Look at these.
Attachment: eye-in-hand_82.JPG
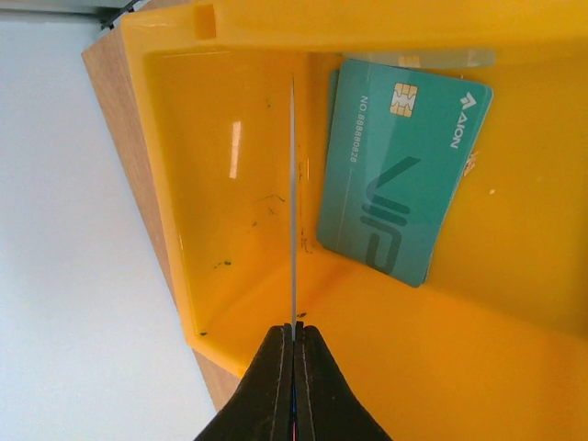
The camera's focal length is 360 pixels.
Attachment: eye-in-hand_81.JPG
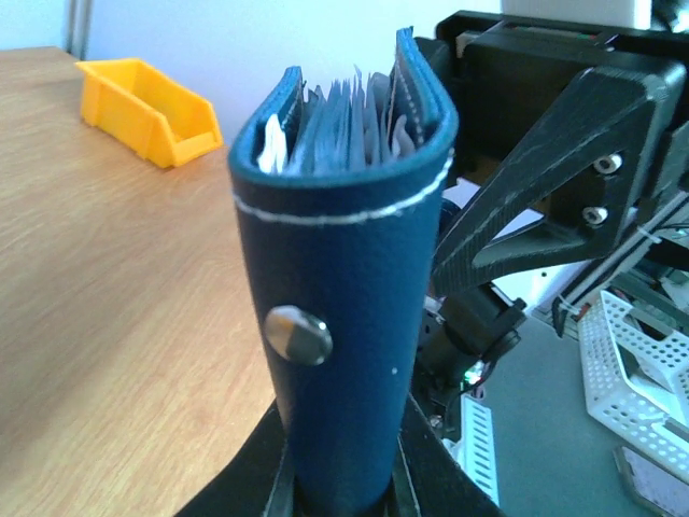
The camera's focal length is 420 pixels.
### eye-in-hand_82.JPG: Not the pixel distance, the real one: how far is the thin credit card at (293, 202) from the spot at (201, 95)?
around 6.4 cm

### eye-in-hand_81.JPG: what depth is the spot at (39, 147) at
around 52.0 cm

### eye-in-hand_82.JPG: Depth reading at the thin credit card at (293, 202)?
around 15.8 cm

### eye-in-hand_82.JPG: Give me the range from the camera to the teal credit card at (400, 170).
around 14.2 cm

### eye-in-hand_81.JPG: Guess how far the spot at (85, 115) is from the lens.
around 59.4 cm

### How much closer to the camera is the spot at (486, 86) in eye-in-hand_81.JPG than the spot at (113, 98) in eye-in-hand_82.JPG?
9.9 cm

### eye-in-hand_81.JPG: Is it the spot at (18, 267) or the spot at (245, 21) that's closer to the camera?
the spot at (18, 267)

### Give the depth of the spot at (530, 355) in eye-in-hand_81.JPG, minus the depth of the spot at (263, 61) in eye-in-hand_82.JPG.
54.8 cm

